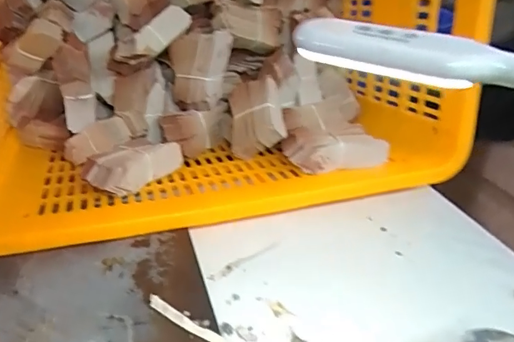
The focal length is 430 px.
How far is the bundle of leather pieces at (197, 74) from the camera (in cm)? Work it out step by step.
Edge pixels: (199, 32), (199, 109)
Physical span ≈ 11.3 cm
Span in the image = 109 - 32 = 77 px
Distance from the camera = focal length · physical span / span in the image = 430 · 11.3 / 77 = 63.1 cm
